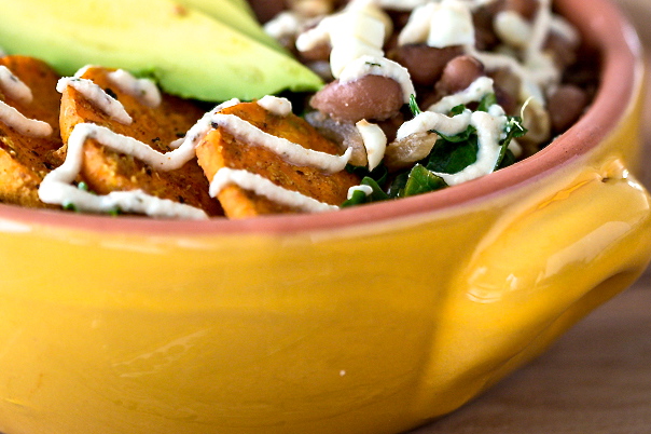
Operator: Check the length of the pinto bean at pixel [360, 98]. Report lengths in mm. Digits only.
Robot: 16
Operator: How far should the jaws open to grab the bowl handle? Report lengths in mm. Digits only.
Robot: 21
